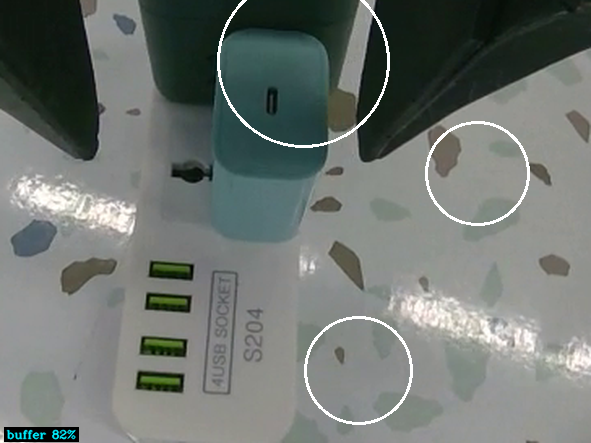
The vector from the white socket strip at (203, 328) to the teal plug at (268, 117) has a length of 65 mm.
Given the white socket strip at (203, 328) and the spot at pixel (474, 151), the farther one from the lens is the spot at pixel (474, 151).
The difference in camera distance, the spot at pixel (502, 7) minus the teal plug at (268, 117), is -78 mm.
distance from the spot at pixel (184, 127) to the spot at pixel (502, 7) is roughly 145 mm
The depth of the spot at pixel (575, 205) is 238 mm.
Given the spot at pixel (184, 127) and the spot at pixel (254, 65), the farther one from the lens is the spot at pixel (184, 127).
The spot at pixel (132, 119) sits 230 mm from the camera.
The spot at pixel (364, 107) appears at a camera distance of 145 mm.
